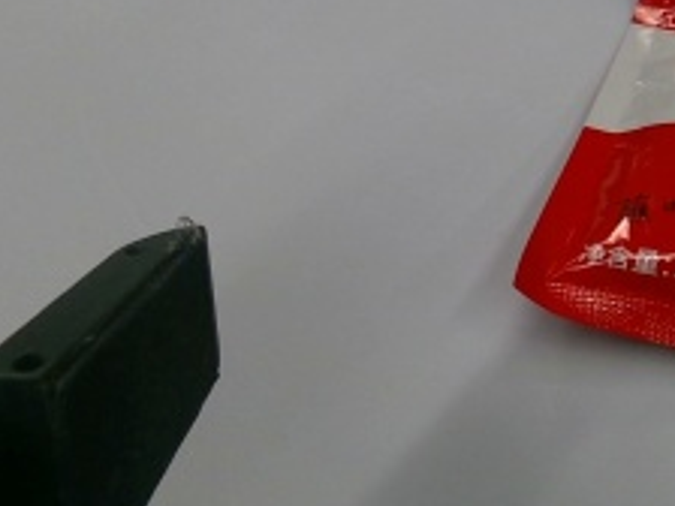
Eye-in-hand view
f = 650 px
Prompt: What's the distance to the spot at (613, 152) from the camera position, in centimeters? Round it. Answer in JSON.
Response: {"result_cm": 17}

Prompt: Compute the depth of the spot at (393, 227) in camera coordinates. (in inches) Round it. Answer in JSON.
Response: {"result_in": 7}

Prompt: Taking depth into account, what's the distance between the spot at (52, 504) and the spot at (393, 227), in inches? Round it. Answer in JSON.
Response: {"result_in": 5}

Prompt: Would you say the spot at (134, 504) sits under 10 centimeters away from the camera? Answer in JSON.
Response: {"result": true}

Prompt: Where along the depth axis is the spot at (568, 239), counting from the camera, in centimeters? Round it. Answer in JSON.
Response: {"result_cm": 15}

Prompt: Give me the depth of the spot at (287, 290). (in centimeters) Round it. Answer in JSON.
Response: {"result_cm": 19}

